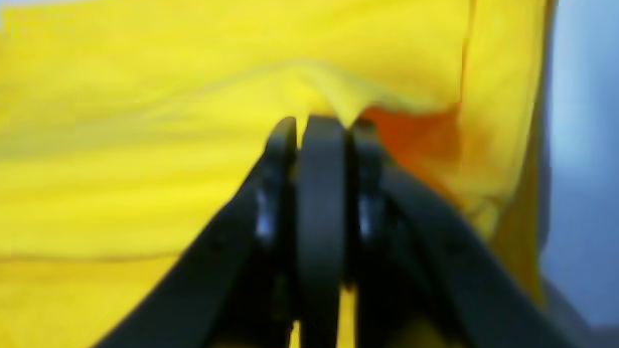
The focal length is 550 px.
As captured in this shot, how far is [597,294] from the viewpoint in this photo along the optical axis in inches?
6.82

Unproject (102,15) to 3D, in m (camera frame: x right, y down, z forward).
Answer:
(-0.086, -0.066, 0.240)

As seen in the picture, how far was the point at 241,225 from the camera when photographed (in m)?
0.09

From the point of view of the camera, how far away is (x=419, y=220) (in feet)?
0.28

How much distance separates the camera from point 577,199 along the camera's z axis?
176 mm

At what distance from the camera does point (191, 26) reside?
22.5 cm

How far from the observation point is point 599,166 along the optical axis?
0.17 meters

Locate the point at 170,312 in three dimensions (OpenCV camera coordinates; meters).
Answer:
(-0.018, 0.018, 0.070)

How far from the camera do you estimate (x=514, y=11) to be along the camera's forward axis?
0.18 m

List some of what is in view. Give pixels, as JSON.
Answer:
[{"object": "T-shirt", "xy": [92, 148]}]

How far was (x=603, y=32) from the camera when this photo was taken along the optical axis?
0.18m
